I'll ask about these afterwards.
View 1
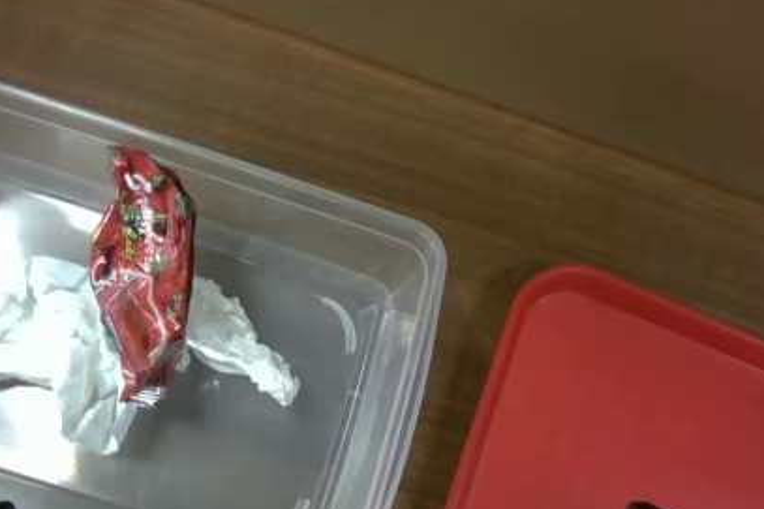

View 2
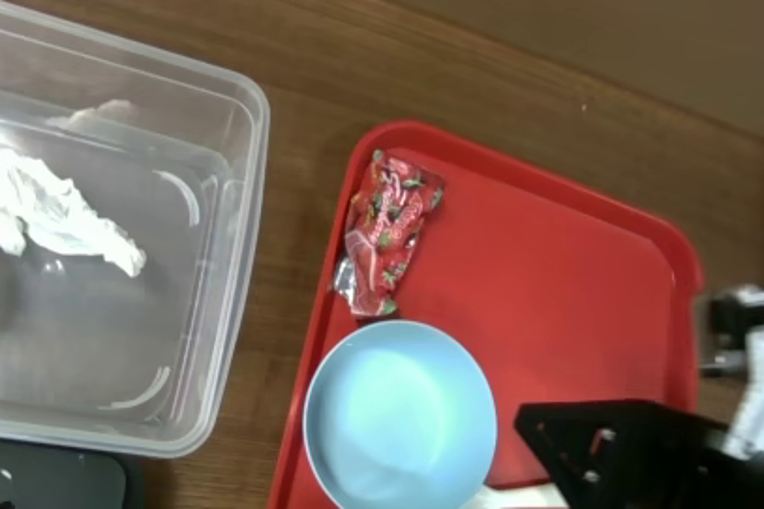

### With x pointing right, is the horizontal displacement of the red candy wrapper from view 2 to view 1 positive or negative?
Negative.

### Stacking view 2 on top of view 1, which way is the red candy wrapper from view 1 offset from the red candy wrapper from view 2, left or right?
Left.

